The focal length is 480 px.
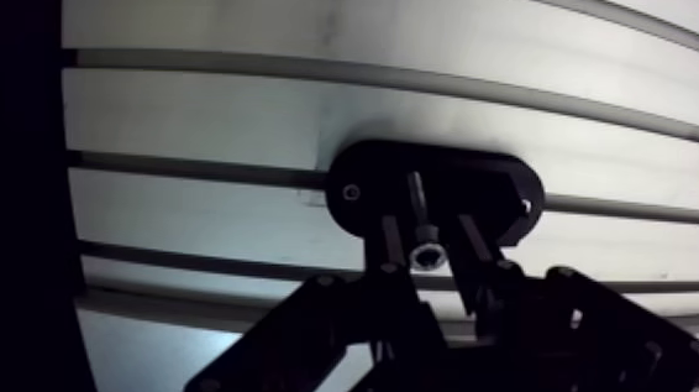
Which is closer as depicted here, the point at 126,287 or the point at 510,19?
the point at 510,19

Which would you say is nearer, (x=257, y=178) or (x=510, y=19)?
(x=510, y=19)

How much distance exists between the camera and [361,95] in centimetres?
20.2

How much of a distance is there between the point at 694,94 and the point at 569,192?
0.096 metres

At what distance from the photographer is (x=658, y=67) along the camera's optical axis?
0.200m

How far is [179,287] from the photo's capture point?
0.235m

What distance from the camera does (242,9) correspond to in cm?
18.5

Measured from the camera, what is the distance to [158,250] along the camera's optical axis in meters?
0.231

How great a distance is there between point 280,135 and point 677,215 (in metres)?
0.236

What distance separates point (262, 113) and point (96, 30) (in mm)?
88

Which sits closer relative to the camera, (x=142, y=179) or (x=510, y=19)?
(x=510, y=19)

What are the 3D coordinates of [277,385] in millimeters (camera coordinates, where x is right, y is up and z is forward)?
(-15, -41, 96)

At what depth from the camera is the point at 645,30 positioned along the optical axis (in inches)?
7.86

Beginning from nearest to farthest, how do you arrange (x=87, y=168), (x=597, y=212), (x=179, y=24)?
(x=179, y=24)
(x=87, y=168)
(x=597, y=212)

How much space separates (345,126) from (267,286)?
0.091m

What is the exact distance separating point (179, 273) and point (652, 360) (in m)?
0.213

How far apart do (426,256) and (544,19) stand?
119mm

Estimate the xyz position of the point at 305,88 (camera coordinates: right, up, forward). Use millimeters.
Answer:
(-19, 46, 200)

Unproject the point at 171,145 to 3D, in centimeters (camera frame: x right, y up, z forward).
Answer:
(-8.2, 2.3, 20.6)

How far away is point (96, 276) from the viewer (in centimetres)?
23.1

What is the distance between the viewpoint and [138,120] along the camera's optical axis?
201mm

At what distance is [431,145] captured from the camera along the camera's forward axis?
211 millimetres

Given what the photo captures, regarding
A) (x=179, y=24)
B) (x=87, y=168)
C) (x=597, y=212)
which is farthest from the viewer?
(x=597, y=212)
